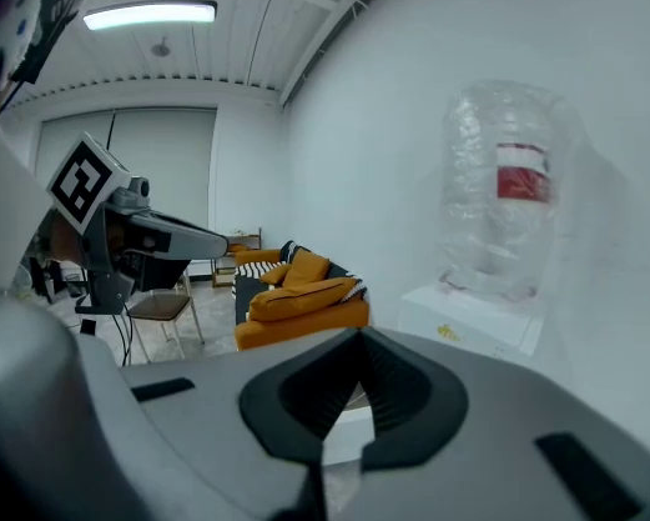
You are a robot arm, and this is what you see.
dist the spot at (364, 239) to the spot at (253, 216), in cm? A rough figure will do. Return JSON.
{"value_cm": 219}
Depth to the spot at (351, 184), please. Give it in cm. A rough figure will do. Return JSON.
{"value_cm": 109}
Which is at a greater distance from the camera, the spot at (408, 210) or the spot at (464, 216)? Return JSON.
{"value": "spot at (408, 210)"}
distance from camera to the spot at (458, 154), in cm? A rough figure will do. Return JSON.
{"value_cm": 28}
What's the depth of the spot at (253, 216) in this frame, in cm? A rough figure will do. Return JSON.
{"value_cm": 272}
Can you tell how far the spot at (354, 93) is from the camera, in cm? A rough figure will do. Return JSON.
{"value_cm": 96}
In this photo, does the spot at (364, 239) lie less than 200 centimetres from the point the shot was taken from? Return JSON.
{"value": true}
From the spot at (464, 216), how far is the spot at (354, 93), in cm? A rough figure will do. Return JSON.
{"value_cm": 123}
